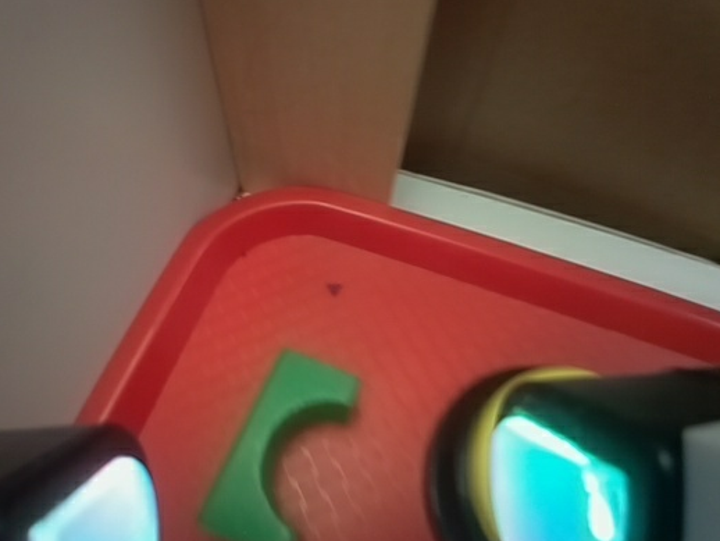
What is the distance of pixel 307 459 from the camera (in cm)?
16.0

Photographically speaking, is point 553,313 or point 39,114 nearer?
point 39,114

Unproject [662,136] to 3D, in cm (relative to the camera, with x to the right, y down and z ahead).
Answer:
(13.7, -6.1, 20.8)

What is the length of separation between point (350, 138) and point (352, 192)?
0.028m

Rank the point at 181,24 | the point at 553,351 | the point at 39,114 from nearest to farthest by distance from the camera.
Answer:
the point at 39,114 < the point at 181,24 < the point at 553,351

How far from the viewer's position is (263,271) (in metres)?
0.194

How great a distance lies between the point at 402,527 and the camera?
0.153 metres

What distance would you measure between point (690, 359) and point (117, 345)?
0.232 meters

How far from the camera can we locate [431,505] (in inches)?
5.95

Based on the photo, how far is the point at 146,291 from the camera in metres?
0.165

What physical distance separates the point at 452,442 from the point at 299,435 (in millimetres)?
54

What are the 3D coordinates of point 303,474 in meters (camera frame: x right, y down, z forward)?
(-0.020, 0.072, 0.158)

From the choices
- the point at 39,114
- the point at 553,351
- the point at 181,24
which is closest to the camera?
the point at 39,114

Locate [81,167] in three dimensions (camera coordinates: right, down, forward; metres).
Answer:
(-0.078, -0.029, 0.122)

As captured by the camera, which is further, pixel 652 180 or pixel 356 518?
pixel 652 180

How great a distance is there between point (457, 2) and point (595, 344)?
0.154m

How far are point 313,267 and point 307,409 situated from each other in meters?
0.069

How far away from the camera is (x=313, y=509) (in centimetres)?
15.3

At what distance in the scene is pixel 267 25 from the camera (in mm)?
147

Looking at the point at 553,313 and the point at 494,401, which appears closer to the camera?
the point at 494,401

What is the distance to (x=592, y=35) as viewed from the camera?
0.187 meters

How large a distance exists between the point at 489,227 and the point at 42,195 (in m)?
0.186

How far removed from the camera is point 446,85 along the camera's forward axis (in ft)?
0.724
